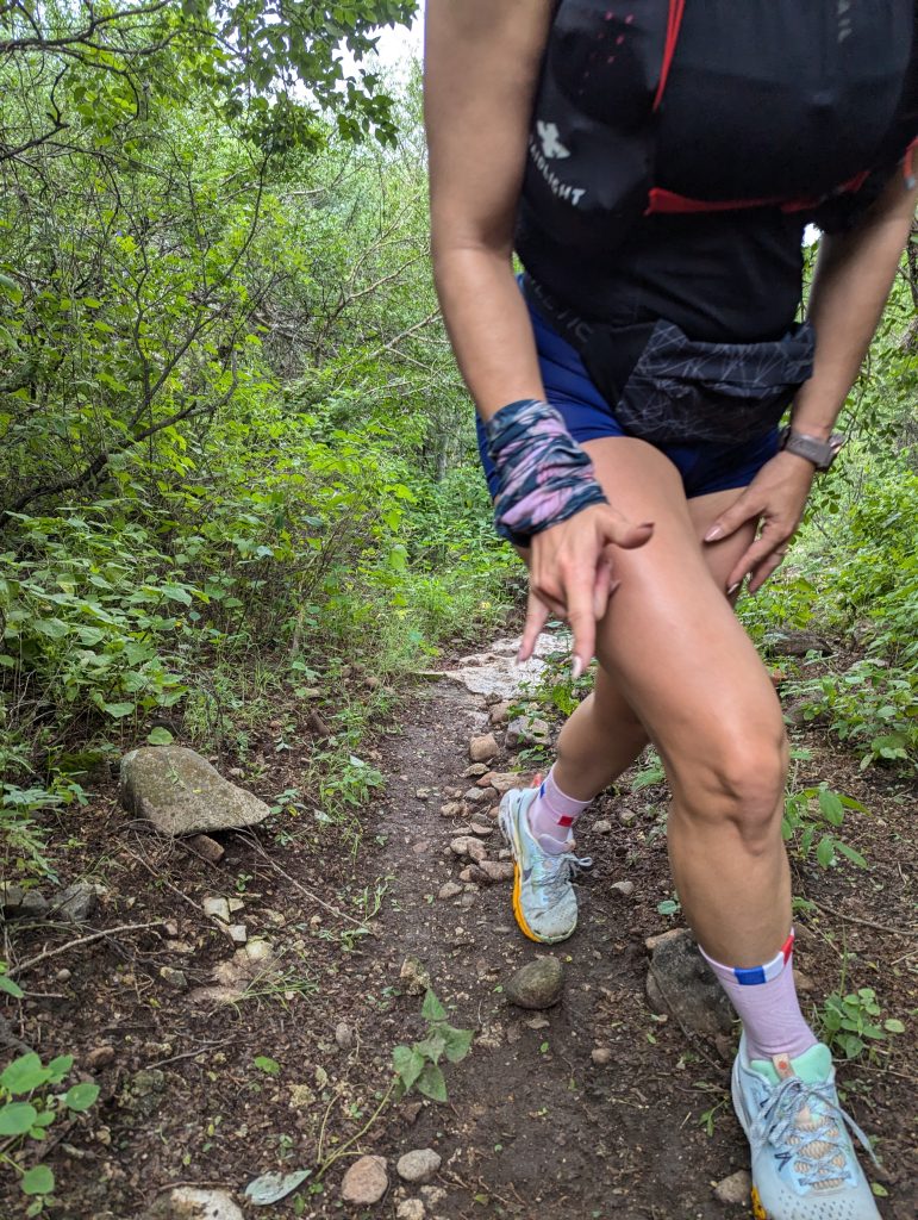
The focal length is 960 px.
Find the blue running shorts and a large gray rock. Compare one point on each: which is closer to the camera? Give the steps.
Blue running shorts: pixel (604, 423), depth ~ 90.7 cm
Large gray rock: pixel (185, 792), depth ~ 131.3 cm
Comparison: 90.7 < 131.3
Answer: blue running shorts
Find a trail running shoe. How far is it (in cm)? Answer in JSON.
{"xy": [539, 875], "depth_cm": 125.0}
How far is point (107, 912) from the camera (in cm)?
111.7
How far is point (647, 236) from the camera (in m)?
0.839
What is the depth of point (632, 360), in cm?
88.8
